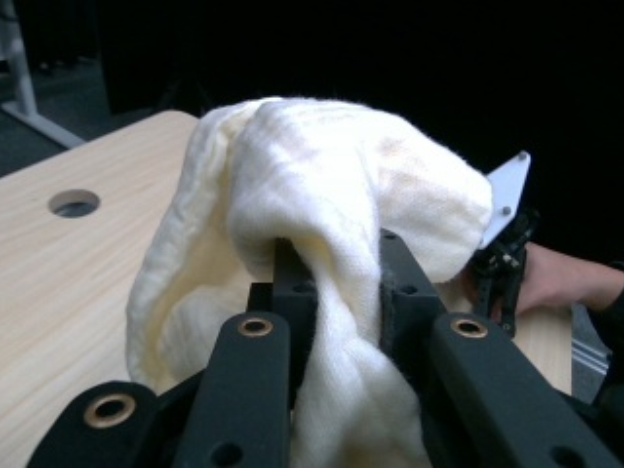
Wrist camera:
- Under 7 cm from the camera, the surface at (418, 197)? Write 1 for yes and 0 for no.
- 0
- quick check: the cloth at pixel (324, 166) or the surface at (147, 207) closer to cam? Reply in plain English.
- When the cloth at pixel (324, 166) and the surface at (147, 207) are compared by distance to the camera, the closer is the cloth at pixel (324, 166).
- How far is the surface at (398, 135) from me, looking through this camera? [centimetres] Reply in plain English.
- The surface at (398, 135) lies at roughly 11.2 cm from the camera.
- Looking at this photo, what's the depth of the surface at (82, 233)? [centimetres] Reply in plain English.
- From the viewpoint of this photo, the surface at (82, 233) is 40.8 cm away.
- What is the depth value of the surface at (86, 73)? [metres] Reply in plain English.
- The range from the camera to the surface at (86, 73) is 2.001 m.
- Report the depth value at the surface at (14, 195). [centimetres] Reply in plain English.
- Measured from the camera, the surface at (14, 195) is 42.4 cm away.
